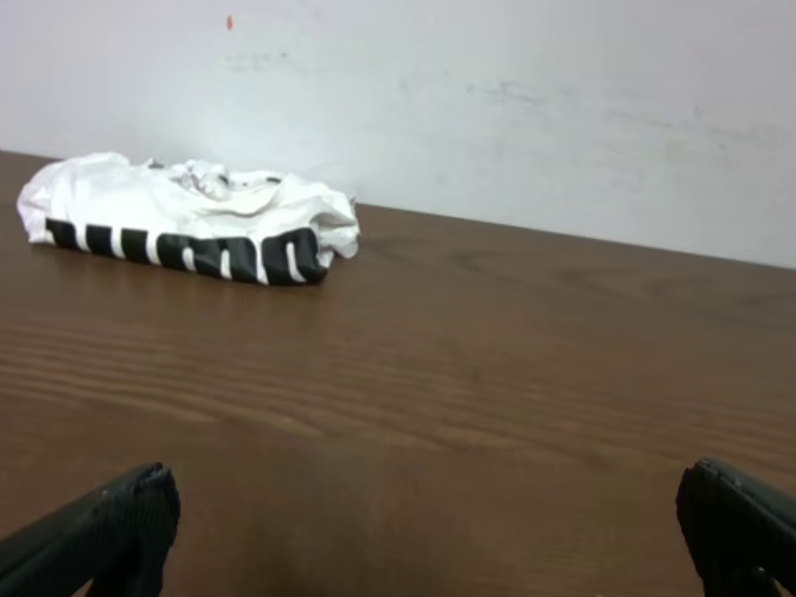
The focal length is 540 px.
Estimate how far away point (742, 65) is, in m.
0.534
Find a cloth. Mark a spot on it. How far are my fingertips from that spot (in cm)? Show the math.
Where the fingertips would meet: pixel (424, 489), depth ≈ 9.5 cm
Cloth: pixel (244, 226), depth ≈ 45.0 cm
Ahead = object depth - fingertip depth = 45.0 - 9.5 = 35.5 cm
Right of the fingertips ≈ -15.4 cm
Down from the fingertips ≈ -9.5 cm
Distance = √(ahead² + right² + down²) = √(35.5² + (-15.4)² + (-9.5)²) = 39.8 cm
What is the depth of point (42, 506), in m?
0.256
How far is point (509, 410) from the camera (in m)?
0.365
